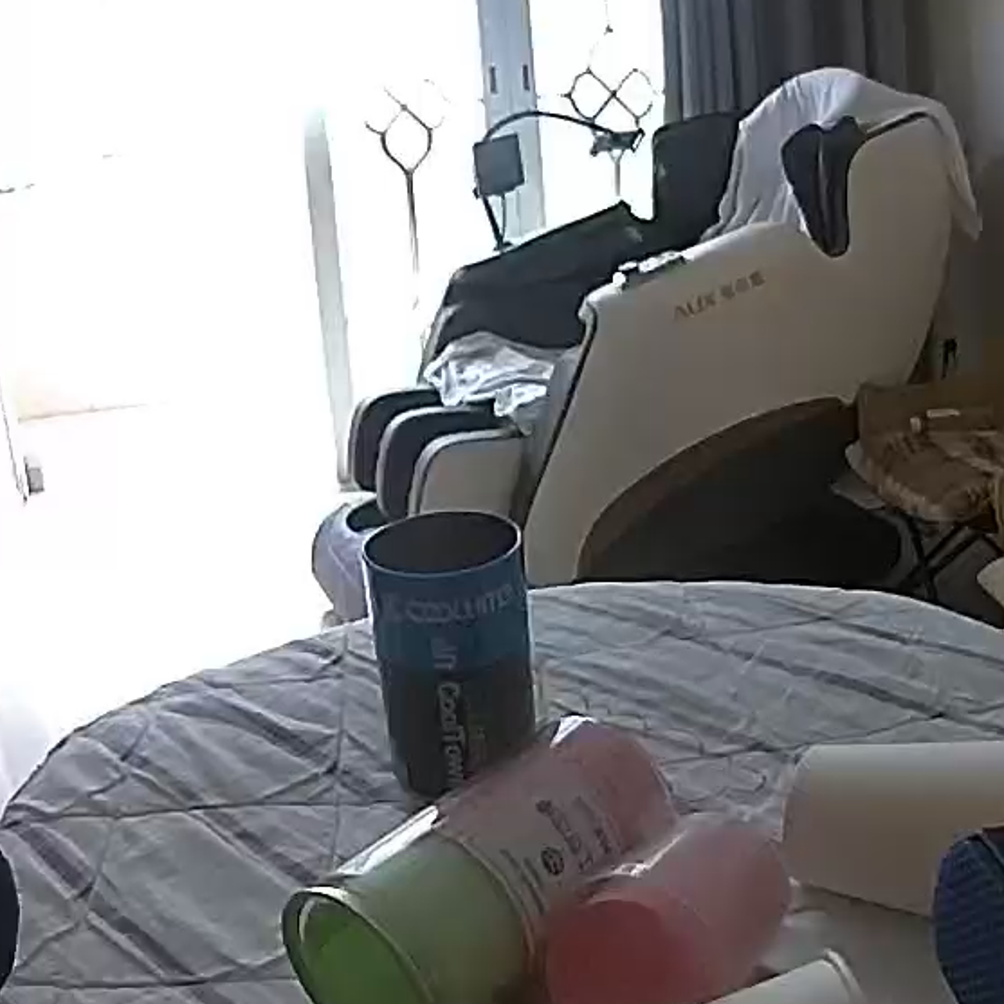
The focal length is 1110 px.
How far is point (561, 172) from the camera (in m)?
2.59
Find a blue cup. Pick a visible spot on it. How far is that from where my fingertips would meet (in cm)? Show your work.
Where the fingertips would meet: at (465, 806), depth ≈ 13.1 cm
Blue cup: at (447, 577), depth ≈ 42.5 cm
Forward = object depth - fingertip depth = 42.5 - 13.1 = 29.4 cm
Right of the fingertips ≈ -0.7 cm
Down from the fingertips ≈ -1.1 cm
Straight-line distance = √(forward² + right² + down²) = √(29.4² + (-0.7)² + (-1.1)²) = 29.4 cm
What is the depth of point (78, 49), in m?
2.90
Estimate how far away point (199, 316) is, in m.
3.21
